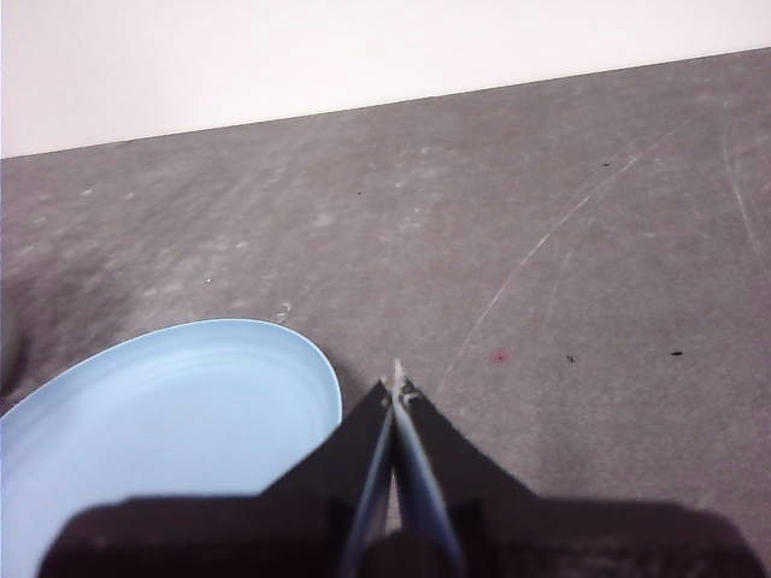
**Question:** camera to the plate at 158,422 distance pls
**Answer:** about 30.7 centimetres

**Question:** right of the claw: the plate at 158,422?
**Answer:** no

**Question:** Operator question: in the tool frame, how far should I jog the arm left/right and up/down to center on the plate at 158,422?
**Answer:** left: 13.3 centimetres / down: 10.9 centimetres

